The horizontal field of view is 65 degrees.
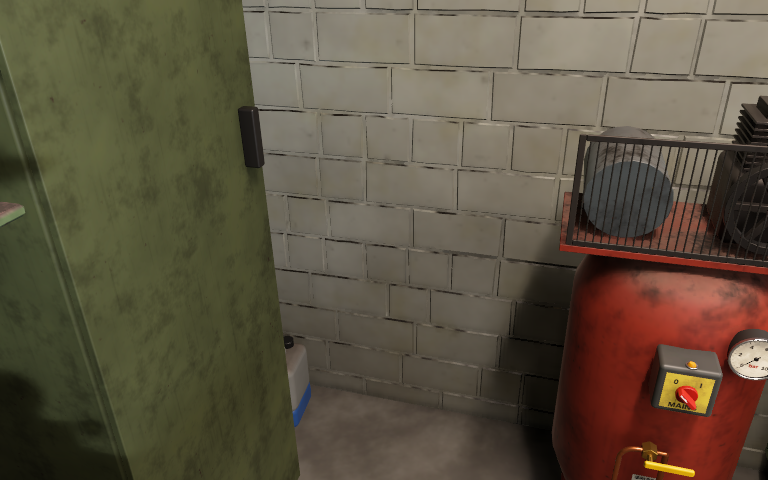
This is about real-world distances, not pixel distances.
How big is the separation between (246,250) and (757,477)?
155.2 centimetres

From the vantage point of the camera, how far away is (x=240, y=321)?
49.93 inches

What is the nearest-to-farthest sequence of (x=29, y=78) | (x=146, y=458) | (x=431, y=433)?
(x=29, y=78) → (x=146, y=458) → (x=431, y=433)

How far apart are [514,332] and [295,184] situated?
0.760m

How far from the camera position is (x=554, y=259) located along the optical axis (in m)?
1.610

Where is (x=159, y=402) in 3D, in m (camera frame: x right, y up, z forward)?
(-0.379, -0.274, 1.025)

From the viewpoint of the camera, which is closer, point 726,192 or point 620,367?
point 726,192

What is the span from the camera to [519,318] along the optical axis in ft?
5.660

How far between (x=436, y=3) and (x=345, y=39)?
24.4 cm

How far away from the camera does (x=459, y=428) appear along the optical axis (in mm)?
1899

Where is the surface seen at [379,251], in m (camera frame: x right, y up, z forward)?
(-0.013, -0.033, 1.759)

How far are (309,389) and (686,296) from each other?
1262 millimetres

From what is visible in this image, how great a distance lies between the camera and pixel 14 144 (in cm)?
72.2

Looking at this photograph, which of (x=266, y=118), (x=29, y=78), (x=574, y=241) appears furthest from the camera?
(x=266, y=118)

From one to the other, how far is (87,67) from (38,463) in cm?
68.8

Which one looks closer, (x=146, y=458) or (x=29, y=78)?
(x=29, y=78)

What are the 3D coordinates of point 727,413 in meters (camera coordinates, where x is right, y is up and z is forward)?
(0.655, -0.331, 1.158)

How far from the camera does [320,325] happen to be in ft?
6.405

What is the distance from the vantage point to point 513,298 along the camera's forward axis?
1706mm

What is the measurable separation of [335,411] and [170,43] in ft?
4.454

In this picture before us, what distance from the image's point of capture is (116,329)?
2.954 ft

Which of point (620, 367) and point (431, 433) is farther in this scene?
point (431, 433)

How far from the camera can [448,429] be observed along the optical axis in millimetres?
1896
